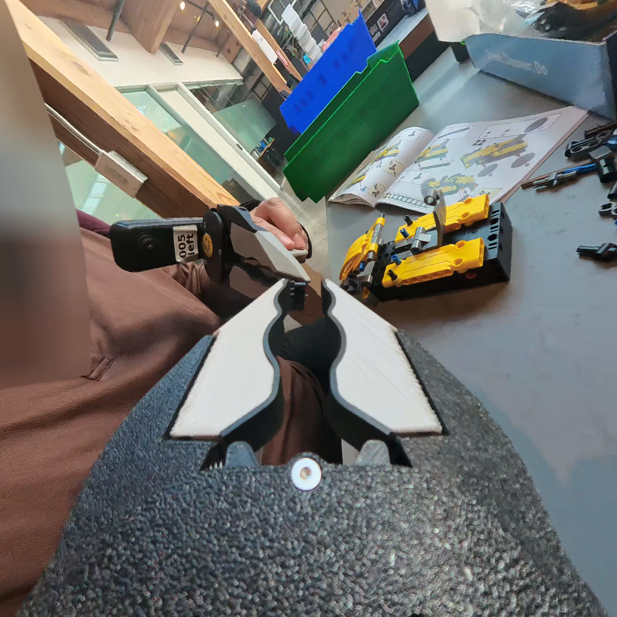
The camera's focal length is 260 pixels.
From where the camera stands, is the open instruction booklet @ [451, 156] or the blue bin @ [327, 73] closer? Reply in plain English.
It's the open instruction booklet.
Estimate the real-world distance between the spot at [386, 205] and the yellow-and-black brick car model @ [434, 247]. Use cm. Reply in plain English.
Around 18.9 cm.
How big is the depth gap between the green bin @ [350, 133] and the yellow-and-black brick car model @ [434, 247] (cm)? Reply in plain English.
It's 30.7 cm deeper.
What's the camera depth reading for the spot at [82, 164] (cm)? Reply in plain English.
The spot at [82, 164] sits about 284.2 cm away.
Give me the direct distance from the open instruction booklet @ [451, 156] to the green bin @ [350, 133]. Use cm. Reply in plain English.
Just about 27.5 cm.
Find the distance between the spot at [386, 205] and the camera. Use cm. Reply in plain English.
About 35.9 cm from the camera.
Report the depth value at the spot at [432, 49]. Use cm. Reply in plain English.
Roughly 57.1 cm.
